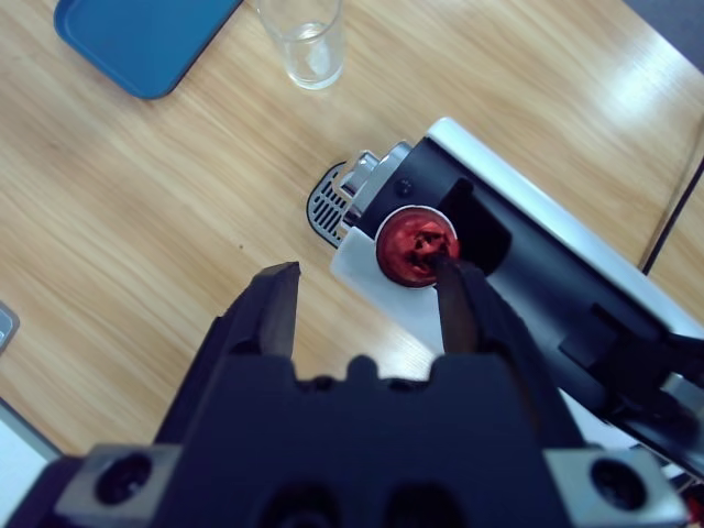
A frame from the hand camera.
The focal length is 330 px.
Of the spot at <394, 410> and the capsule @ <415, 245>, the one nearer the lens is the spot at <394, 410>.
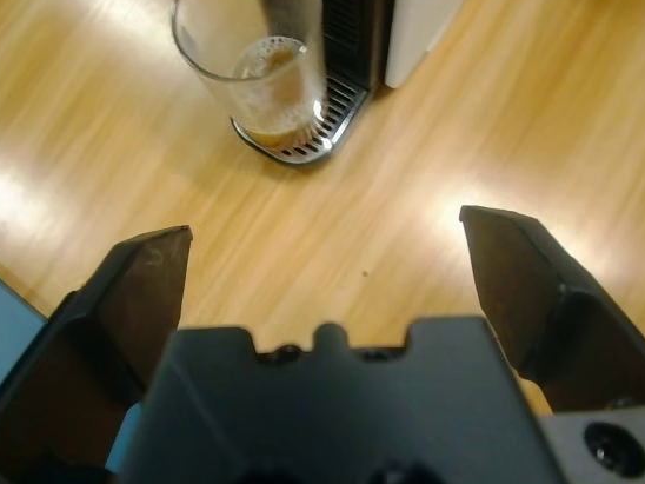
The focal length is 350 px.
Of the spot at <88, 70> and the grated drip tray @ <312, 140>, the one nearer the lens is the grated drip tray @ <312, 140>.
